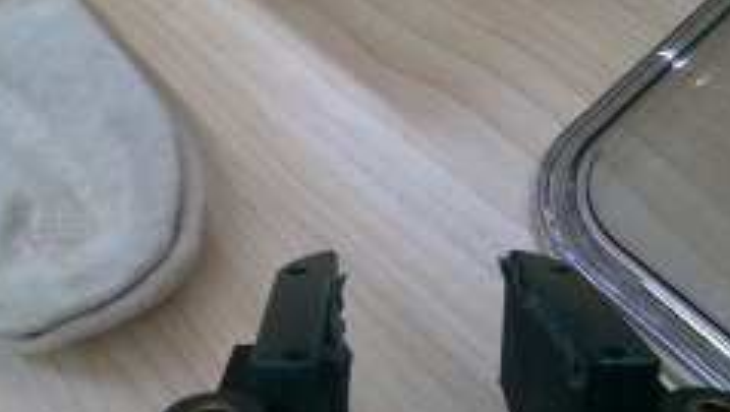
[request] Identify whichever of pixel (96,59) and pixel (99,352) lies farther from the camera.
[reply] pixel (96,59)
[request] quick q: pixel (606,373) farther from cam than pixel (704,114)?
[reply] no
[request] Looking at this photo, is pixel (673,349) farther from the camera than pixel (520,35)?
[reply] no
[request] Tell me how far it is between pixel (704,114) and pixel (673,349).
[reply] 6.9 centimetres
[request] Can you tell how far pixel (44,178) is from the camera?
[reply] 18.0 centimetres
[request] Using depth, how far is pixel (96,59) from pixel (44,178)?
[reply] 3.9 centimetres
